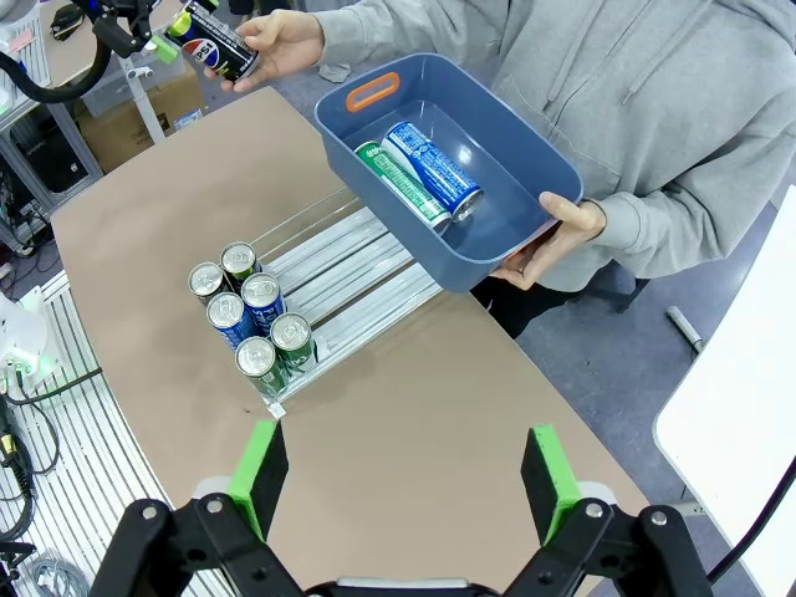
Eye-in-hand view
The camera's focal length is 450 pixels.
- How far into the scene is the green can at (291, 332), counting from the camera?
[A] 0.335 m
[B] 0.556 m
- B
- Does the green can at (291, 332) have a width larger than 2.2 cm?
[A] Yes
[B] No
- A
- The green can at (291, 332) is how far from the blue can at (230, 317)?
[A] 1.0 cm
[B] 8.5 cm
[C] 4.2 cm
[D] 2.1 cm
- B
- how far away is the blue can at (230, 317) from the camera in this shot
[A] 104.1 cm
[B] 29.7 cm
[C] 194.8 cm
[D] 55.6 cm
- D
